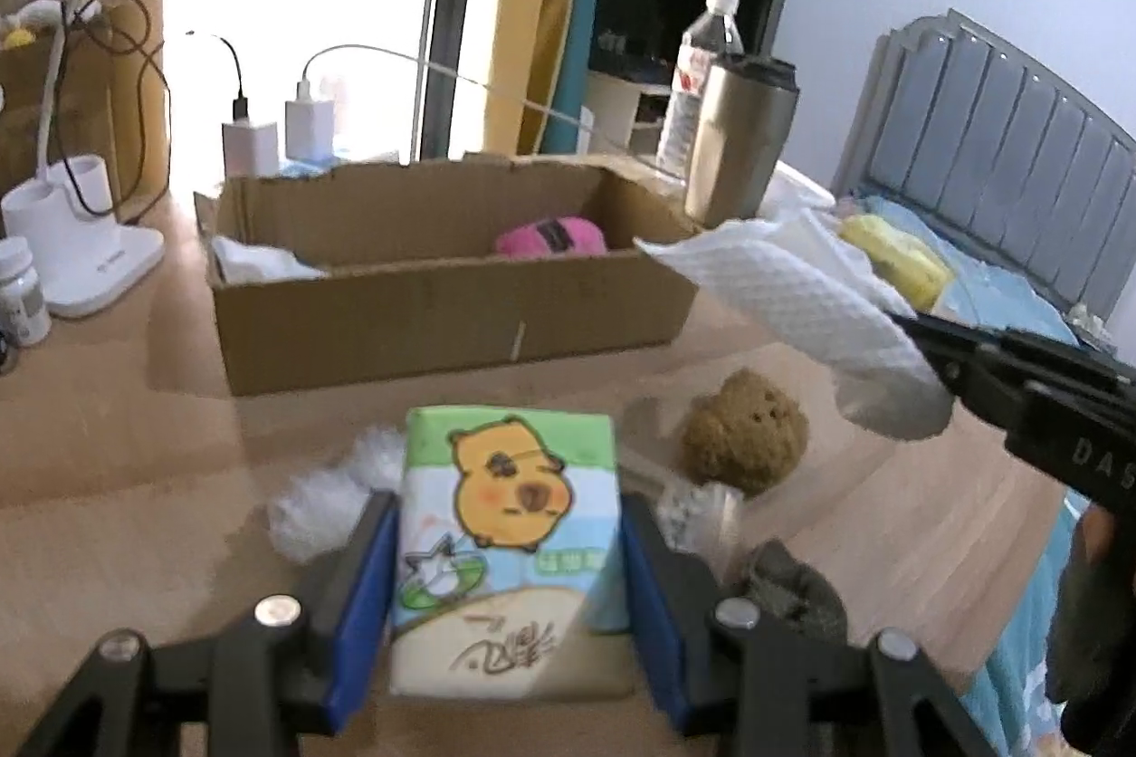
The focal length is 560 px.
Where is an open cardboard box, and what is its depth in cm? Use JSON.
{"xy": [453, 318], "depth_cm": 25.5}
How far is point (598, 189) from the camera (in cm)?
37.7
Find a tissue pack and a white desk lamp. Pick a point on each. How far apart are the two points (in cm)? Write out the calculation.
Tissue pack: pixel (508, 555), depth ≈ 10.1 cm
White desk lamp: pixel (91, 236), depth ≈ 29.8 cm
Difference in the image plane ≈ 31.2 cm
Depth difference = 29.8 - 10.1 = 19.7 cm
Distance = sqrt(difference in the image plane^2 + depth difference^2) = sqrt(31.2^2 + 19.7^2) = 36.9 cm
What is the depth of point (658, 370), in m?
0.31
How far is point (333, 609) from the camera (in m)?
0.08
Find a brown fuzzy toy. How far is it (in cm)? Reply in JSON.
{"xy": [748, 431], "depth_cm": 23.7}
